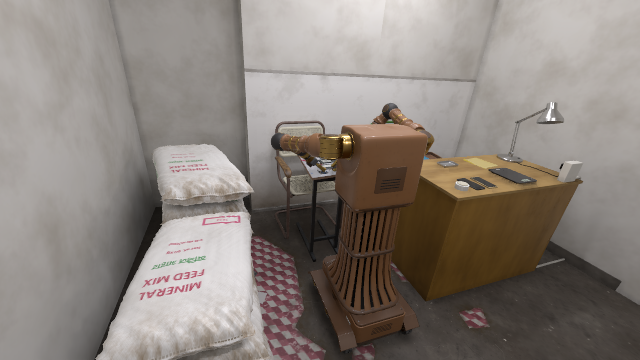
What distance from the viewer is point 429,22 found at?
7.707 feet

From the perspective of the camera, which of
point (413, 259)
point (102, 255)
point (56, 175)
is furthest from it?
point (413, 259)

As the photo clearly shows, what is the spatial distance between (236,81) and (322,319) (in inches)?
77.56

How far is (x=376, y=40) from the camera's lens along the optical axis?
2.261 meters

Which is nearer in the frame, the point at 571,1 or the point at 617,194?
the point at 617,194

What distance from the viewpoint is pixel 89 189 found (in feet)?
4.470

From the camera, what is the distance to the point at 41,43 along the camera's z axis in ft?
3.581

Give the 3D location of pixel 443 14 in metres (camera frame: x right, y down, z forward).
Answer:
(1.099, -1.473, 2.361)

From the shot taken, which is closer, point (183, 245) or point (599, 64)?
point (183, 245)

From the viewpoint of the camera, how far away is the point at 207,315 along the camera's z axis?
954 mm

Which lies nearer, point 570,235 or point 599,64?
point 599,64

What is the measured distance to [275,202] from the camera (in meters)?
2.587

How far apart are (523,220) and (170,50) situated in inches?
109.41

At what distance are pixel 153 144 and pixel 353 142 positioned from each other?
196.2cm

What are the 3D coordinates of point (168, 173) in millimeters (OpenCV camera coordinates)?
(-929, -40, 1627)

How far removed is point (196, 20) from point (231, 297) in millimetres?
2045

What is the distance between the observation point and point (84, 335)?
1.207 meters

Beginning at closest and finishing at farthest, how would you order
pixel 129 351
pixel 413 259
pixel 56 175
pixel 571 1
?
pixel 129 351, pixel 56 175, pixel 413 259, pixel 571 1

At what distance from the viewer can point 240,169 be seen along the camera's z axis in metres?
2.633

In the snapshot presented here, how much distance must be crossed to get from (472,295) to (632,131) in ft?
4.921

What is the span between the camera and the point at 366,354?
1.368 meters

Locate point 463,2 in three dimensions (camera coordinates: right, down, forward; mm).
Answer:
(1285, -1590, 2377)

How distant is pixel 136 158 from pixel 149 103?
45.9 cm
